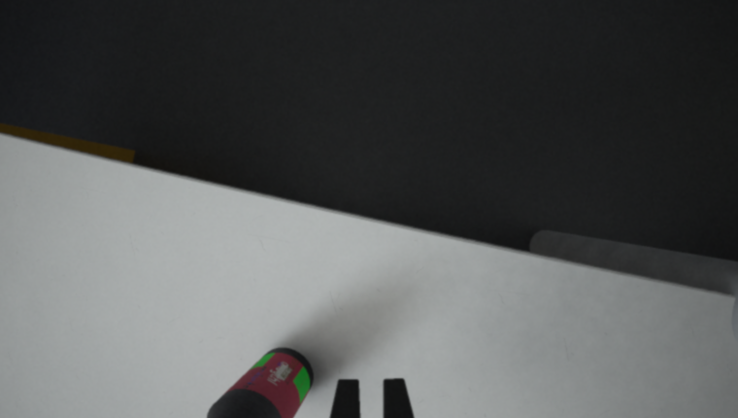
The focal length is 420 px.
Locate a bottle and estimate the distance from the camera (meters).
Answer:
(261, 400), 0.253 meters

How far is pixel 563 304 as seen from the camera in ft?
1.077

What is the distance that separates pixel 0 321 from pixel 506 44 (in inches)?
51.67

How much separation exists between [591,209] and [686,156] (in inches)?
15.62

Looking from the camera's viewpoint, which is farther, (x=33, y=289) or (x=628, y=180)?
(x=628, y=180)

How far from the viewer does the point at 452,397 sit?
338mm

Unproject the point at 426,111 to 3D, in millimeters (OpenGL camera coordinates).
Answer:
(161, 273, -1158)

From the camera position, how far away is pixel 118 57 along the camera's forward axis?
4.156 ft

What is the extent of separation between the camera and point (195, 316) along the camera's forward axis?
36.2 centimetres

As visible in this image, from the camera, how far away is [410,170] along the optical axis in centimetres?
116.3

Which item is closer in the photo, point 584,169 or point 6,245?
point 6,245

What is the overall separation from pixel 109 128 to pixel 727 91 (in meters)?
2.146

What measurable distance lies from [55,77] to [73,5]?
0.310 metres

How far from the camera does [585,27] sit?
1.106 metres

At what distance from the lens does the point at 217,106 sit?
1.223 m

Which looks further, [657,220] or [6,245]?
[657,220]

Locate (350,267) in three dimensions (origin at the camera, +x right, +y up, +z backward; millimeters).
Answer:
(-16, -48, -347)

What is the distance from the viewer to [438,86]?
1.154 meters
